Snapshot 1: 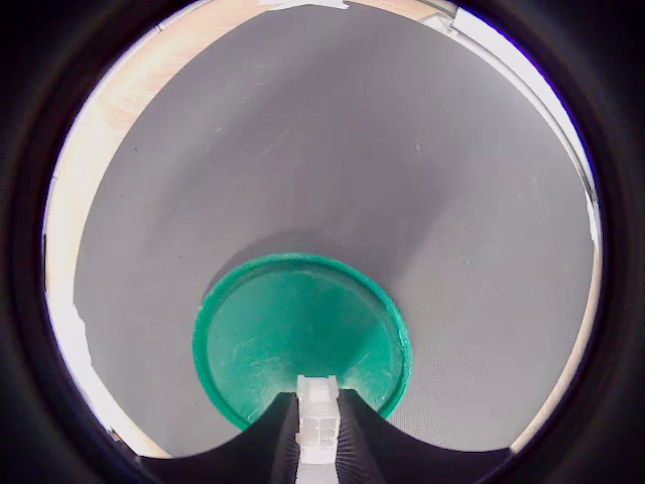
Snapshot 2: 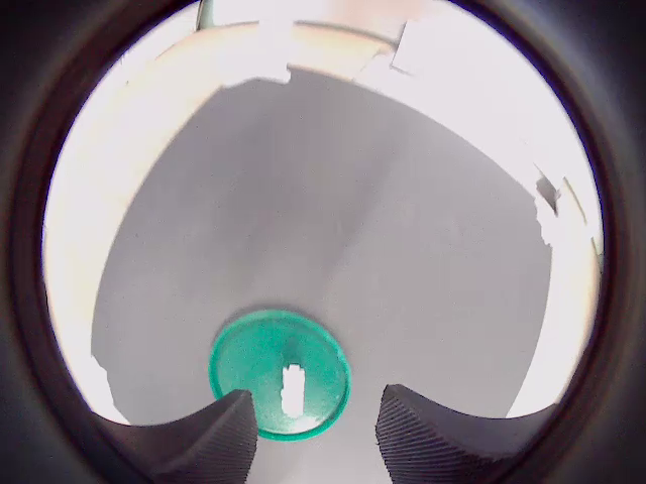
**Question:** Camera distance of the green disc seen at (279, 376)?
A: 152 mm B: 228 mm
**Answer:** A

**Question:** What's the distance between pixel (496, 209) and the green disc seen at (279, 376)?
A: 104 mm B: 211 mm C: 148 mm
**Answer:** B

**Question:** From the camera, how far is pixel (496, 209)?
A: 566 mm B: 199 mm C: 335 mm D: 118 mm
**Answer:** B

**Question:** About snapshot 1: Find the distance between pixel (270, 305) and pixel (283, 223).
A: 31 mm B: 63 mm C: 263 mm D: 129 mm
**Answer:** A

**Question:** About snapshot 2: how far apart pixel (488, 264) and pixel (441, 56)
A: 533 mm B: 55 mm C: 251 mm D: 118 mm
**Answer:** C

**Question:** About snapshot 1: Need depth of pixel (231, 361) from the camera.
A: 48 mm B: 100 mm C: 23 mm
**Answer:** B

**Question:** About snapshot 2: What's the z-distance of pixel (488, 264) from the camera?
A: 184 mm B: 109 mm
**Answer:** A

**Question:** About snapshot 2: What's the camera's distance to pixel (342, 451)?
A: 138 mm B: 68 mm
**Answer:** A

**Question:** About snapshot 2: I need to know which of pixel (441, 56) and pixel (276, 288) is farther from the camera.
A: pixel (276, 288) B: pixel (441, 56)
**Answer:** B

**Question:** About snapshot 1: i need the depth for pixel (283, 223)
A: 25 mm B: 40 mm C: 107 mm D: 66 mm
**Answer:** C

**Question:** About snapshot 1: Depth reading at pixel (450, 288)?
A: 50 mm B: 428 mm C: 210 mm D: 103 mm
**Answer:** D

